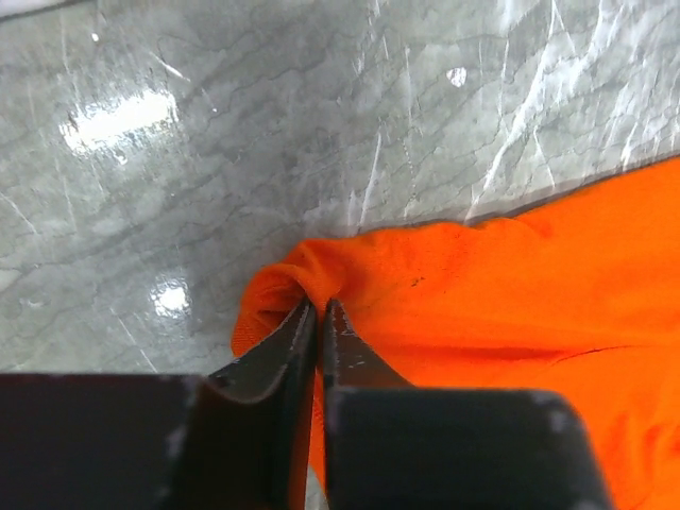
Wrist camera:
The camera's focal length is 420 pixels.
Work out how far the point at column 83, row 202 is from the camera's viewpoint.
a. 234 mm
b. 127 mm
b.
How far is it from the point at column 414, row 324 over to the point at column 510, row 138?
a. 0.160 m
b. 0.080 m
b.
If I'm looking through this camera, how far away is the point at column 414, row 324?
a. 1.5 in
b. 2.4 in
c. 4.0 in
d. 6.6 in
d.
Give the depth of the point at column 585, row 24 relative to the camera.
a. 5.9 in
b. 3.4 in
a.
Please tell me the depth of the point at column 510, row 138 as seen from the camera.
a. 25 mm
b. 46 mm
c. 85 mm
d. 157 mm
d.
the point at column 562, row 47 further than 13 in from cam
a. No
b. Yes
a.
